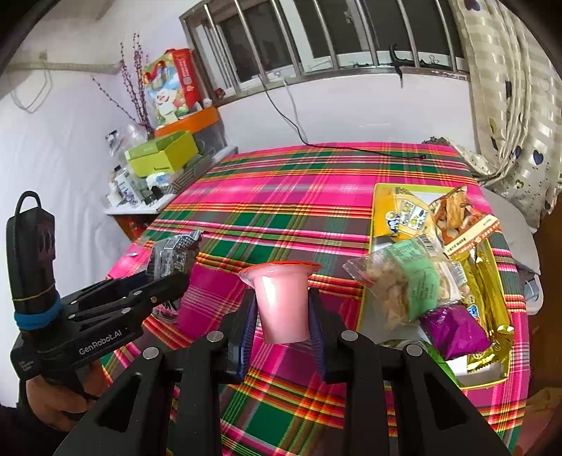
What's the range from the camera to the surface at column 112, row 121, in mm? 759 mm
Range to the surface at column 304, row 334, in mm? 103 mm
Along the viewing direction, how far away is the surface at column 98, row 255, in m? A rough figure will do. 0.96 m
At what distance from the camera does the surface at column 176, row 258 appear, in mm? 175 mm
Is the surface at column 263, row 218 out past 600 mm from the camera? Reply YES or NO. NO
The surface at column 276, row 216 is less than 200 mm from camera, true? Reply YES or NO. NO
